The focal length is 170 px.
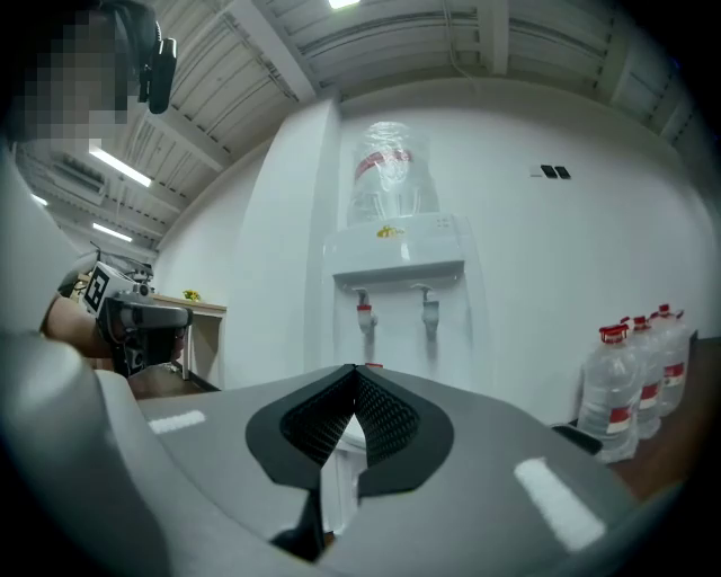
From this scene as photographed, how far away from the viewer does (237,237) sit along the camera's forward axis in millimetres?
1315

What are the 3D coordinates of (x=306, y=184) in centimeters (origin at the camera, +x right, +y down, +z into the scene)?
(-25.9, -49.4, 76.1)

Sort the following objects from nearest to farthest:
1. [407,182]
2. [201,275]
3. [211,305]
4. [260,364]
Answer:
[407,182] < [260,364] < [211,305] < [201,275]

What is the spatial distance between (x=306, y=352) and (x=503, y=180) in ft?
4.033

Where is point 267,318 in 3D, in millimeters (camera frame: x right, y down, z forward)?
(-374, 145, 640)

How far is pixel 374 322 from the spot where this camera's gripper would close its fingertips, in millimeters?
228

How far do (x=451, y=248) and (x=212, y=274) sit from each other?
1922 mm

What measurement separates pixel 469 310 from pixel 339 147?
4.604 ft

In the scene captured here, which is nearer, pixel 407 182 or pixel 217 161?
pixel 407 182

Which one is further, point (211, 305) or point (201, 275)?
point (201, 275)

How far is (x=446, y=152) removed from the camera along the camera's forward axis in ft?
2.619

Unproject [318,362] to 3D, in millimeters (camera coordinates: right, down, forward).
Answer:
(-157, 306, 612)

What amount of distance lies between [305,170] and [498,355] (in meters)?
1.254

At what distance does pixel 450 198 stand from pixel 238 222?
1.735 m

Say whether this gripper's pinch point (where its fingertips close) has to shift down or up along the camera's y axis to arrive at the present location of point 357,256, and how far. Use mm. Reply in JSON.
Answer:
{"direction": "up", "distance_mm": 106}

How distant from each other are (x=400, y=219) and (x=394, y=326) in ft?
0.690

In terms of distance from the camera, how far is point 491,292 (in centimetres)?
59.3

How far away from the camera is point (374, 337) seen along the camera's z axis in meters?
0.323

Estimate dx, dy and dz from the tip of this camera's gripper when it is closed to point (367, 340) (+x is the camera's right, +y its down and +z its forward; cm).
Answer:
(2.5, 6.2, 21.9)

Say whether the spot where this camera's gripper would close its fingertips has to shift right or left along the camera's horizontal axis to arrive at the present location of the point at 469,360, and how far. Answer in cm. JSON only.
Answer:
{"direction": "right", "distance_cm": 19.3}

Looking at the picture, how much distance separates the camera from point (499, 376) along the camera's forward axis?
0.506 metres

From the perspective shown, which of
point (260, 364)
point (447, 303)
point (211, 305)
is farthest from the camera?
point (211, 305)

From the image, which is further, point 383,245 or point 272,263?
point 272,263

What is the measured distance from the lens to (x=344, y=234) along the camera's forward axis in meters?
0.356

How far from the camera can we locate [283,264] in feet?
2.220

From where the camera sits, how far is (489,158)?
69.9 cm

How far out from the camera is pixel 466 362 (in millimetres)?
245
